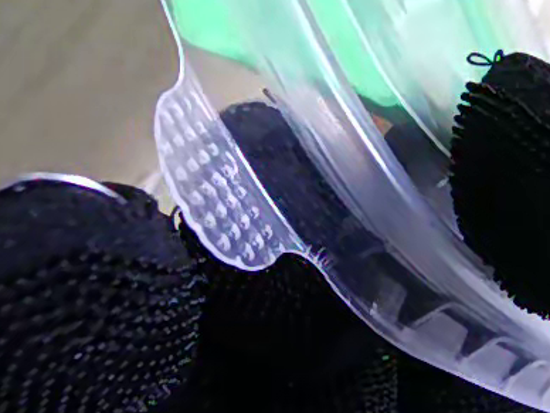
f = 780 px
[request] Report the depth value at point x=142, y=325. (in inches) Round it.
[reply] About 3 inches
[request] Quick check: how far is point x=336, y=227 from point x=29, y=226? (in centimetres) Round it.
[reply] About 4 centimetres
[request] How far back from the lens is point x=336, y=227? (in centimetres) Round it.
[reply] About 10 centimetres
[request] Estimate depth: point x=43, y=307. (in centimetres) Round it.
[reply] About 7 centimetres
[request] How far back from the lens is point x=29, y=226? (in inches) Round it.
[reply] About 3 inches
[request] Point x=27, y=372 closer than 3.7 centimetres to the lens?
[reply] No
